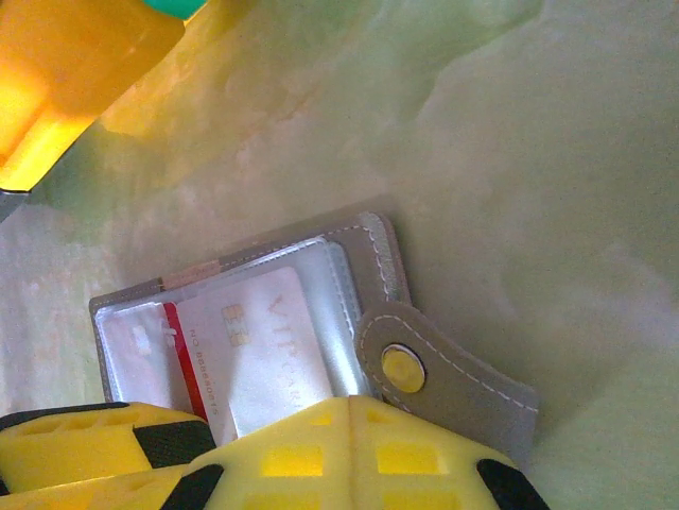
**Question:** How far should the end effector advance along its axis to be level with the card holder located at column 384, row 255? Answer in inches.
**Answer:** 0.5 in

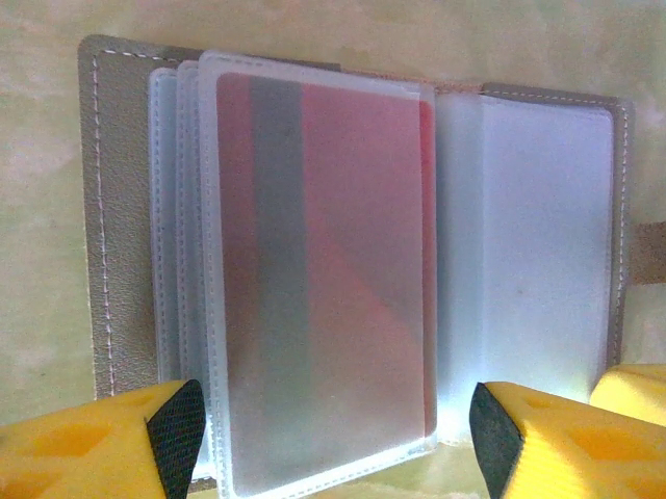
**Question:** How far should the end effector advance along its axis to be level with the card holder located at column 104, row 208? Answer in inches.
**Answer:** 0.5 in

